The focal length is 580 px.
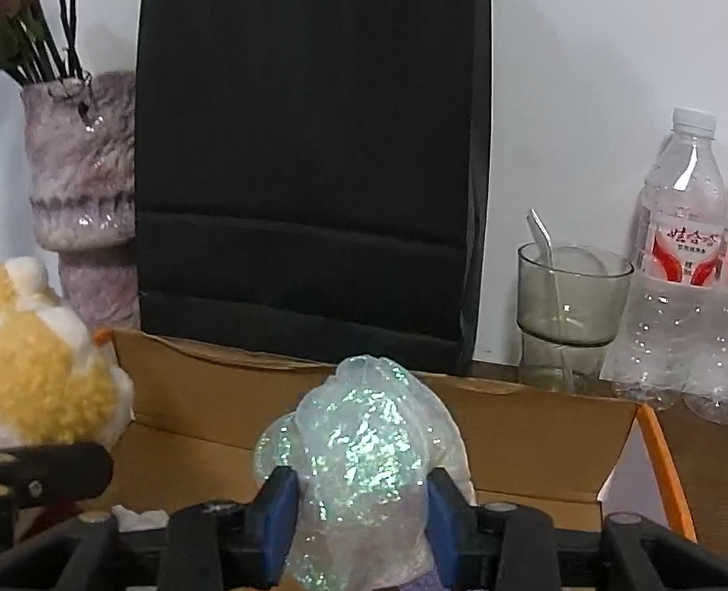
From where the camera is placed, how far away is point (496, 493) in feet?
1.018

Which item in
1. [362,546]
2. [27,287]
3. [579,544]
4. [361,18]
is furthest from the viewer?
[361,18]

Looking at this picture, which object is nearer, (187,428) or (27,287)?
(27,287)

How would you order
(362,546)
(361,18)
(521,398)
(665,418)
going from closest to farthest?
(362,546) < (521,398) < (361,18) < (665,418)

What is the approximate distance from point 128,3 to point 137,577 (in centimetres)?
56.5

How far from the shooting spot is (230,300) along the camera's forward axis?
415 millimetres

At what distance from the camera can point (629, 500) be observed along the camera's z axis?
9.91 inches

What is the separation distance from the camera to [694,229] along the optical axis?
34.5 cm

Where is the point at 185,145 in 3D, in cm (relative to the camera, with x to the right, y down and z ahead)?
(-12.7, -10.9, 38.8)

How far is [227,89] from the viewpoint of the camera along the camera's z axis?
36.8 centimetres

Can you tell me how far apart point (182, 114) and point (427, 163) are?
18.1 cm

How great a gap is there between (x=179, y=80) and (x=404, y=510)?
0.350 metres

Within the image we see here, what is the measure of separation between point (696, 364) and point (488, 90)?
25.6 cm

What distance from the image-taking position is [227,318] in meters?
0.418

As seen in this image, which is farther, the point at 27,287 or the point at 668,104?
the point at 668,104

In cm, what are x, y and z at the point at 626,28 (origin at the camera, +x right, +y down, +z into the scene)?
(19.3, -20.3, 36.4)

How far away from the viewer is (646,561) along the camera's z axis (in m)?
0.070

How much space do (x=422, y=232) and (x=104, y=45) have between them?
0.410 meters

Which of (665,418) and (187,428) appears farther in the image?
(665,418)

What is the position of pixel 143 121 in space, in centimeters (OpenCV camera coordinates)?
(-16.2, -13.2, 39.1)

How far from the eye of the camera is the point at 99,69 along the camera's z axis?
523 millimetres

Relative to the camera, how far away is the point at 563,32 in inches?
15.03

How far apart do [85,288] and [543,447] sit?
1.302ft
